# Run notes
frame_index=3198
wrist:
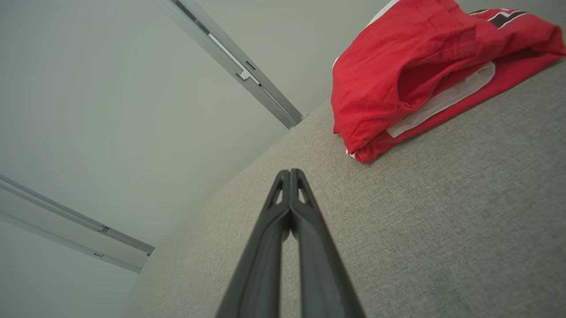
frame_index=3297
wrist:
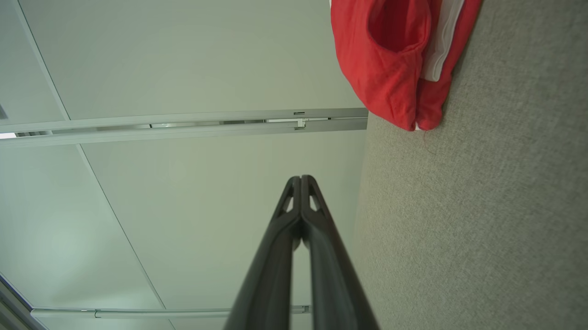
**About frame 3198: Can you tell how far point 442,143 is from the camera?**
19.7 cm

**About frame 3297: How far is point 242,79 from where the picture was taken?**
60.0 cm

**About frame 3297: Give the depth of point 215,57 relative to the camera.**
56.9 cm

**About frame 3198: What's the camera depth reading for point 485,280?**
12.8 cm

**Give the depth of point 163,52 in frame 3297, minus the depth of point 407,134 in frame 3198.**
33.7 cm

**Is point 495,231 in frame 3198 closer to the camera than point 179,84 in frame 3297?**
Yes

